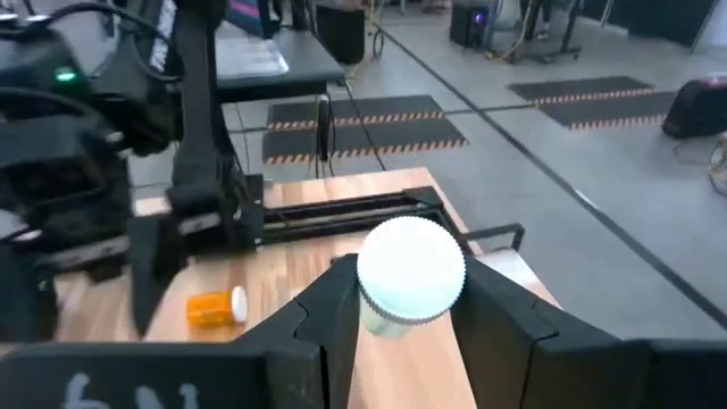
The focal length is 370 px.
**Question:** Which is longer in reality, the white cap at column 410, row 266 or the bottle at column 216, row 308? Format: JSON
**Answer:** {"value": "bottle"}

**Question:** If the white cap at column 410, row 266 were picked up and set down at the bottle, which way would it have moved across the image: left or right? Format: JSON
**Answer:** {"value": "left"}

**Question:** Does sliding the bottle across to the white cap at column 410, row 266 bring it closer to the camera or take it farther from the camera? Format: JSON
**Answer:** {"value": "closer"}

